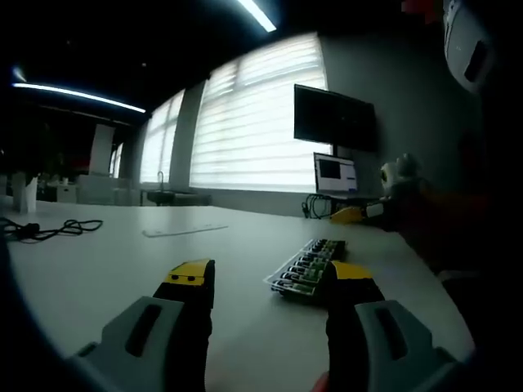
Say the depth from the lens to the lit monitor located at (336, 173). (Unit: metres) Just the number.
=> 1.045
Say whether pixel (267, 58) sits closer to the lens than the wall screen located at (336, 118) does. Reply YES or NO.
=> NO
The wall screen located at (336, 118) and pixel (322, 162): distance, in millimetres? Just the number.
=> 377
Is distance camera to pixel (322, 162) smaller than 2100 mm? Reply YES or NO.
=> YES
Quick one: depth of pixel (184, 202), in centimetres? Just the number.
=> 180.3
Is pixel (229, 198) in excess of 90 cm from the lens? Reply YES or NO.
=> YES
